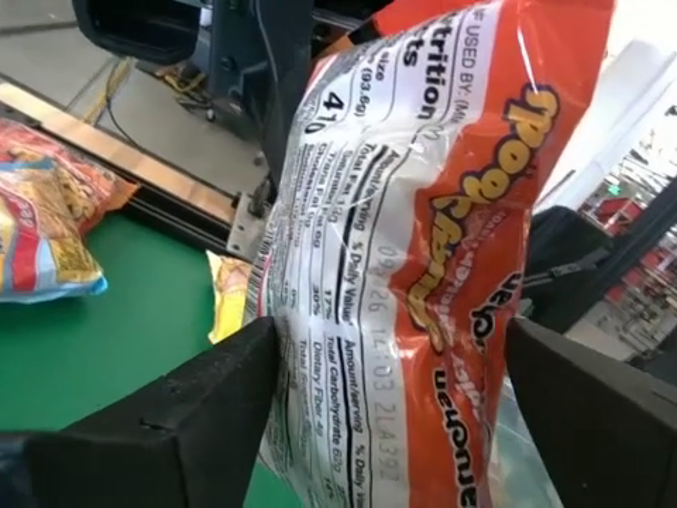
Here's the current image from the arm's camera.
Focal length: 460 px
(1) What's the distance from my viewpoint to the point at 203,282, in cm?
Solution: 48.4 cm
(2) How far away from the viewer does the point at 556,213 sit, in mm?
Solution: 1442 mm
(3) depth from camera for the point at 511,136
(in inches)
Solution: 3.1 in
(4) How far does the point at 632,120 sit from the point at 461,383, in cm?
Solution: 461.1 cm
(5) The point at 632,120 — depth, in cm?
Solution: 379.8 cm
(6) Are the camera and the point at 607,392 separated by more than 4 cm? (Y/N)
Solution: Y
